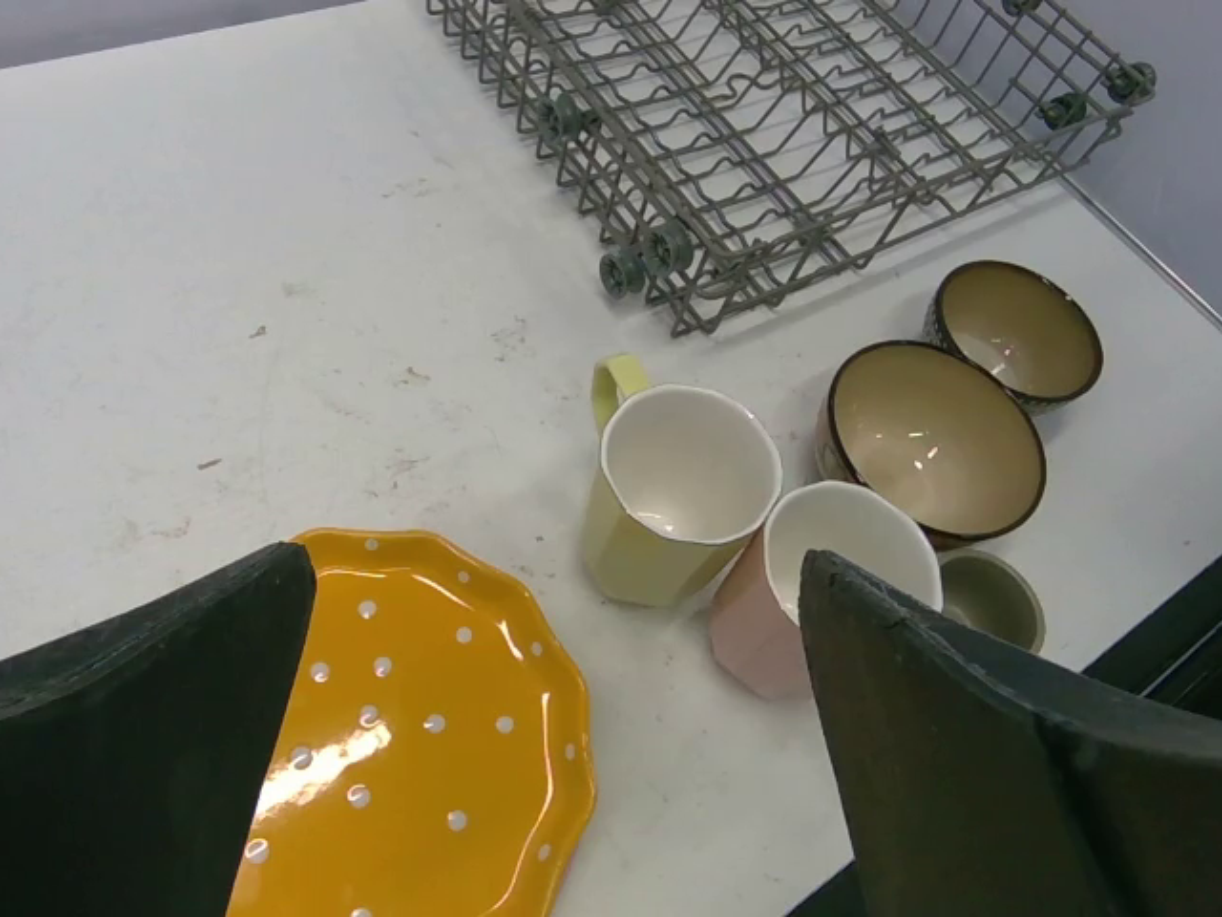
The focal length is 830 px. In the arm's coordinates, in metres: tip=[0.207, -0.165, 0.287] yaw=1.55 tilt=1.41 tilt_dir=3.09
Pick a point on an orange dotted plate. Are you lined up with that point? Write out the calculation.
Orange dotted plate: at (426, 793)
Spot straight below the gripper: (468, 782)
Offset right in the picture ~ -0.017 m
Offset up in the picture ~ -0.005 m
Picture right, in the arm's axes = (cos(yaw), sin(yaw)) = (cos(1.55), sin(1.55)) = (0.021, 1.000)
Picture up, in the arm's axes = (-sin(yaw), cos(yaw)) = (-1.000, 0.021)
Move = offset right * picture right + offset up * picture up = -0.017 * (0.021, 1.000) + (-0.005) * (-1.000, 0.021) = (0.005, -0.017) m
New position = tip + move = (0.207, -0.165) + (0.005, -0.017) = (0.212, -0.182) m
Length of the move = sqrt(0.005**2 + (-0.017)**2) = 0.018 m
Lined up (within 0.02 m)? 0.018 < 0.02, so yes
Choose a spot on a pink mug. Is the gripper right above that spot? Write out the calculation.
Pink mug: at (837, 516)
Spot straight below the gripper: (468, 782)
Offset right in the picture ~ 0.156 m
Offset up in the picture ~ 0.112 m
Picture right, in the arm's axes = (cos(yaw), sin(yaw)) = (cos(1.55), sin(1.55)) = (0.021, 1.000)
Picture up, in the arm's axes = (-sin(yaw), cos(yaw)) = (-1.000, 0.021)
Move = offset right * picture right + offset up * picture up = 0.156 * (0.021, 1.000) + 0.112 * (-1.000, 0.021) = (-0.109, 0.158) m
New position = tip + move = (0.207, -0.165) + (-0.109, 0.158) = (0.098, -0.007) m
Length of the move = sqrt((-0.109)**2 + 0.158**2) = 0.192 m
Lined up (within 0.02 m)? 0.192 >= 0.02, so no
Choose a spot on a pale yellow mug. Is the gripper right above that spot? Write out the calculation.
Pale yellow mug: at (690, 467)
Spot straight below the gripper: (468, 782)
Offset right in the picture ~ 0.092 m
Offset up in the picture ~ 0.140 m
Picture right, in the arm's axes = (cos(yaw), sin(yaw)) = (cos(1.55), sin(1.55)) = (0.021, 1.000)
Picture up, in the arm's axes = (-sin(yaw), cos(yaw)) = (-1.000, 0.021)
Move = offset right * picture right + offset up * picture up = 0.092 * (0.021, 1.000) + 0.140 * (-1.000, 0.021) = (-0.138, 0.095) m
New position = tip + move = (0.207, -0.165) + (-0.138, 0.095) = (0.069, -0.070) m
Length of the move = sqrt((-0.138)**2 + 0.095**2) = 0.168 m
Lined up (within 0.02 m)? 0.168 >= 0.02, so no
